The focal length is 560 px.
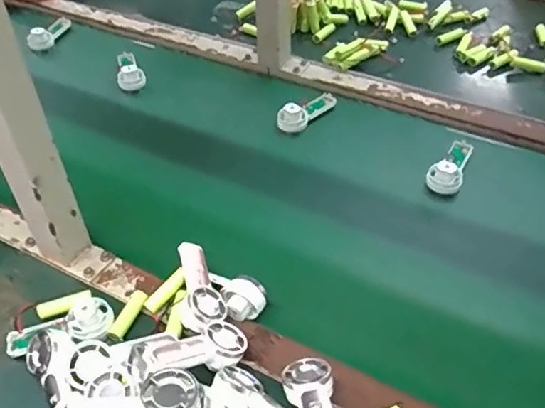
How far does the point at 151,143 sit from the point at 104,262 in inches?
7.39

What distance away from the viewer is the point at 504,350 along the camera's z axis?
50.4 cm

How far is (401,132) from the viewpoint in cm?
73.2

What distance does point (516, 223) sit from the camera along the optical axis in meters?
0.617

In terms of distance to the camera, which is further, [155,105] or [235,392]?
[155,105]

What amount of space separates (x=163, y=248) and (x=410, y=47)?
0.523 meters

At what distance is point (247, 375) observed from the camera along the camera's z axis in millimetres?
465

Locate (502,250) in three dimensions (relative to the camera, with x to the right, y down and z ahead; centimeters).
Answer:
(24.0, 4.9, 58.2)

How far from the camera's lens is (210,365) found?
18.20 inches

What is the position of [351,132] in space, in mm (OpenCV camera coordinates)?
(104, -95, 737)

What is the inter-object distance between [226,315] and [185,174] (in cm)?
22.4

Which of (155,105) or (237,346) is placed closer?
(237,346)

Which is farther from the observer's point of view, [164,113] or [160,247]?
[164,113]

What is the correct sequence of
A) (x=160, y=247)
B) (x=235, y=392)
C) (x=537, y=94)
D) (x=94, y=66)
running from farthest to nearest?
(x=94, y=66) → (x=537, y=94) → (x=160, y=247) → (x=235, y=392)

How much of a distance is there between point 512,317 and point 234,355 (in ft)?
0.868

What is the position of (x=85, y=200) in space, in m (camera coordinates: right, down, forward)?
(-0.208, -0.004, 0.619)

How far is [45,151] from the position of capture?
49.9cm

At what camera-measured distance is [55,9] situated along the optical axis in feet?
3.378

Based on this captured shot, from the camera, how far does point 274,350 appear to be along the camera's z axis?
1.639 feet

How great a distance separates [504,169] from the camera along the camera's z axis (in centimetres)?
67.4

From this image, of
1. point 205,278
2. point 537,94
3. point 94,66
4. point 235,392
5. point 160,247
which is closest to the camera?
point 235,392

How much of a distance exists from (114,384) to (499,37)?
30.36 inches

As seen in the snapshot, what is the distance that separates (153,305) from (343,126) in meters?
0.361
